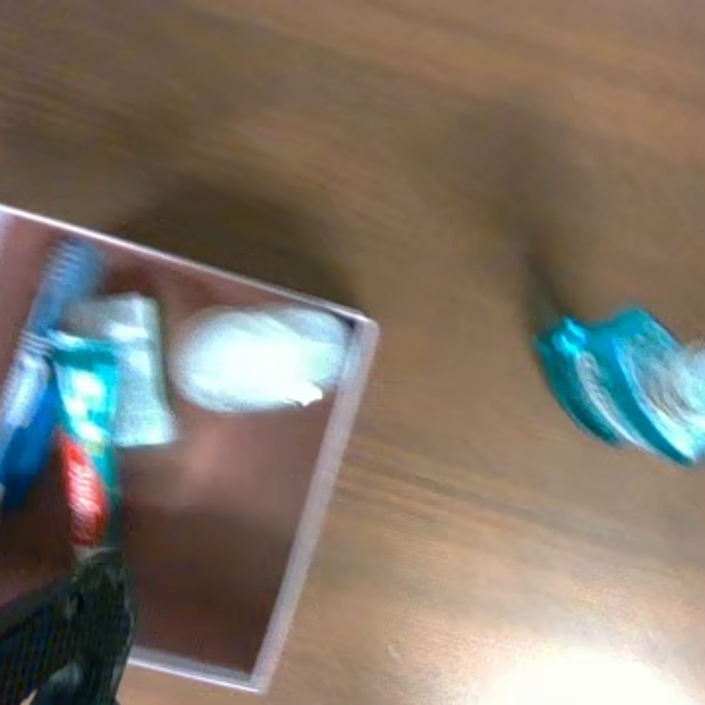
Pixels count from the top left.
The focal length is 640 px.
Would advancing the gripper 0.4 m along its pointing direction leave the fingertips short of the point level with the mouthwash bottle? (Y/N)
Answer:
N.
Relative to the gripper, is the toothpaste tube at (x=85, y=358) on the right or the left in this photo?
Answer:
Left.
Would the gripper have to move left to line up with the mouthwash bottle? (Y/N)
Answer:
N.
